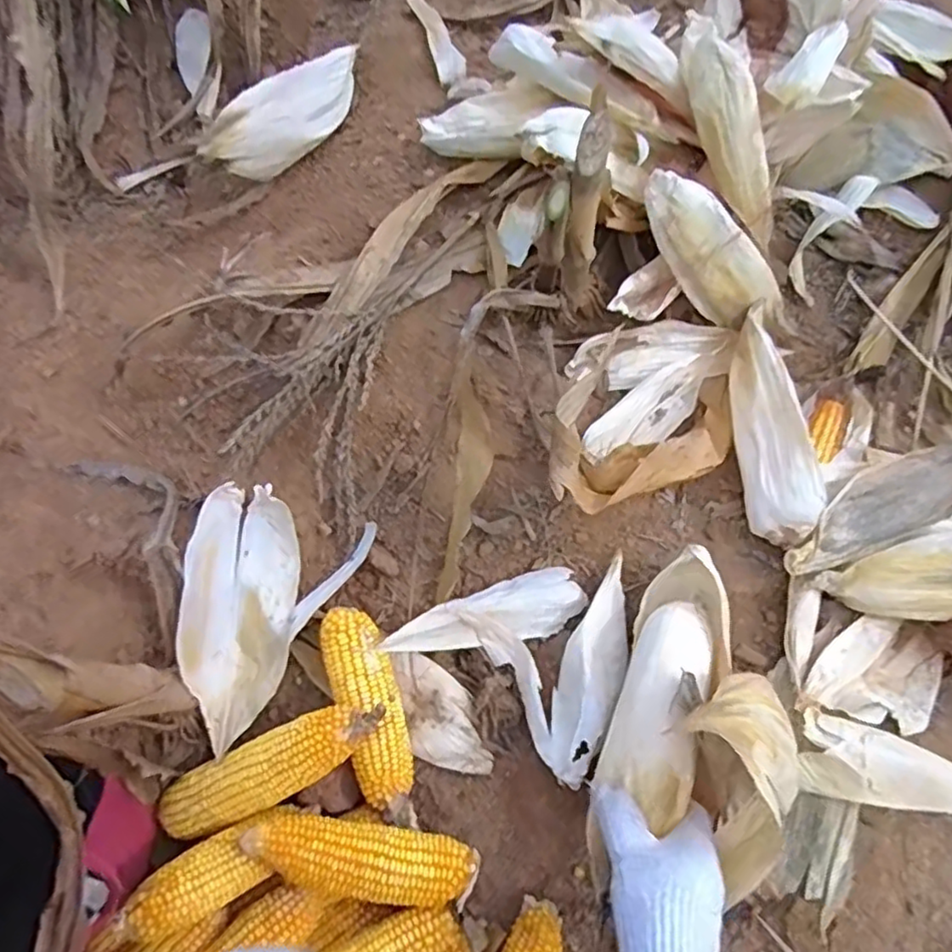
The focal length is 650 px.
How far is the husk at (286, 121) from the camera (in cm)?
73.7
